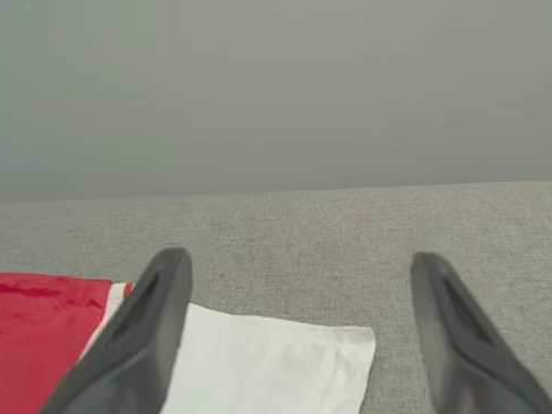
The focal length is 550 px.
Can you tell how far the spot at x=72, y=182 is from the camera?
Depth: 67.6 cm.

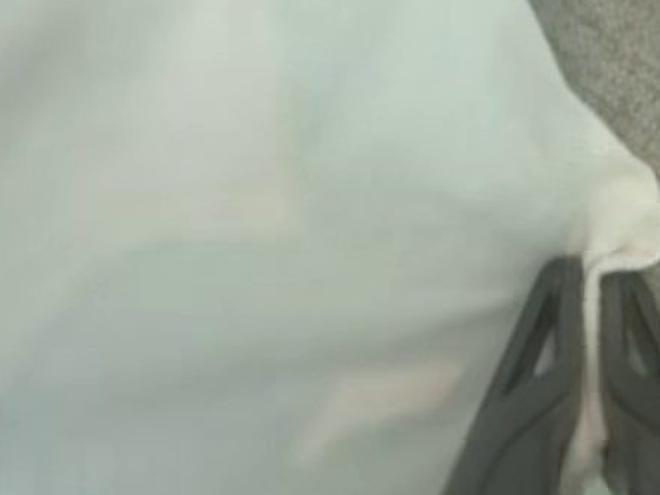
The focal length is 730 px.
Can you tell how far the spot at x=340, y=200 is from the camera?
Depth: 8.7 cm.

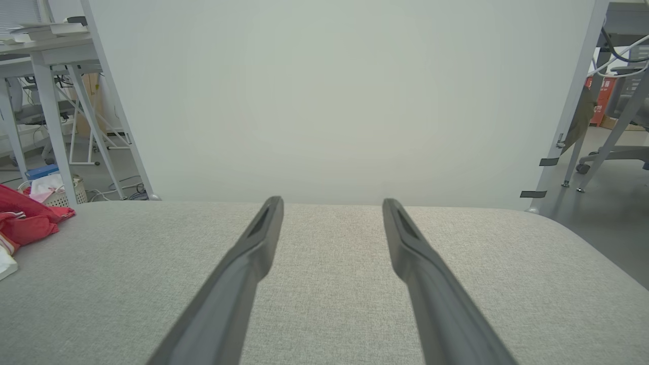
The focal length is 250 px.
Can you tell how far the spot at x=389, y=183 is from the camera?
Depth: 69.6 cm.

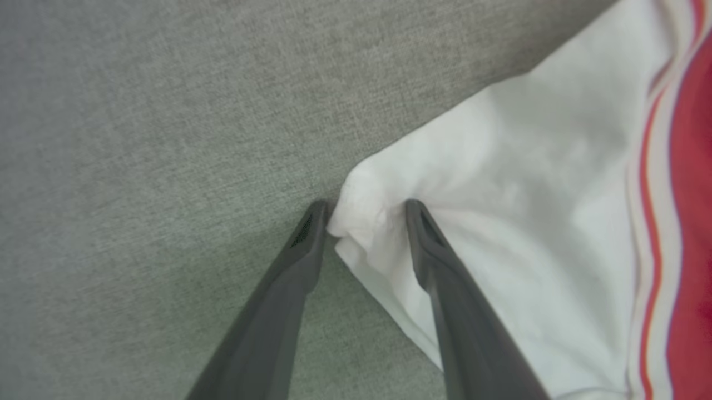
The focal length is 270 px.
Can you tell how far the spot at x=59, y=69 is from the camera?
Depth: 8.6 cm.

